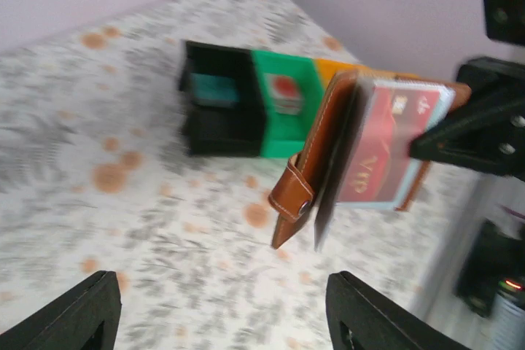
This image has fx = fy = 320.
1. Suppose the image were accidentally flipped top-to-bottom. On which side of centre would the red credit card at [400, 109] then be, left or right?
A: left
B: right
B
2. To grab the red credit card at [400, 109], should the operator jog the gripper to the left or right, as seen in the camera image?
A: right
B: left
A
